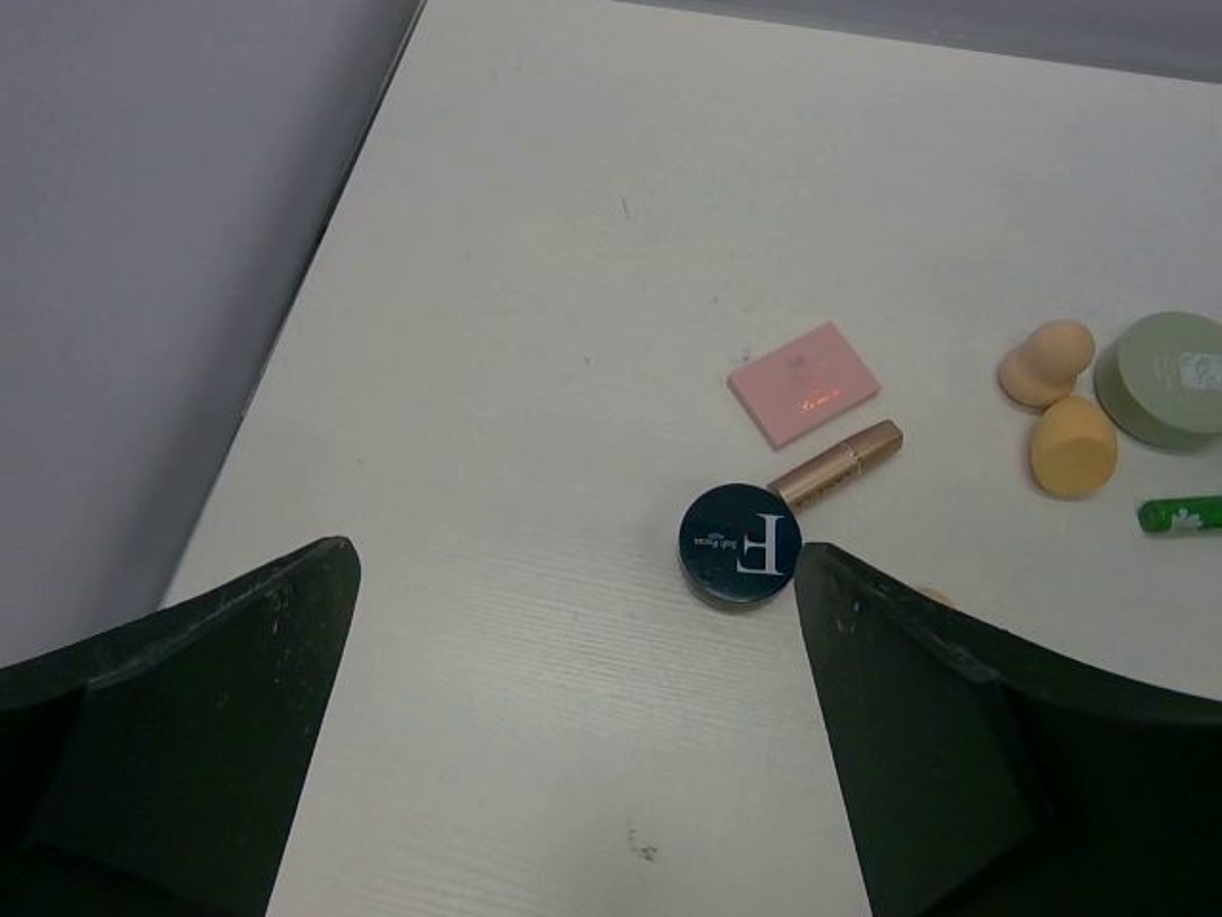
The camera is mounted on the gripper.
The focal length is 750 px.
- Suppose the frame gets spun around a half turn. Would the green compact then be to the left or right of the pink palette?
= left
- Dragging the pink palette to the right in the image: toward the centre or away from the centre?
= away from the centre
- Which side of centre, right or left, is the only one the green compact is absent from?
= left
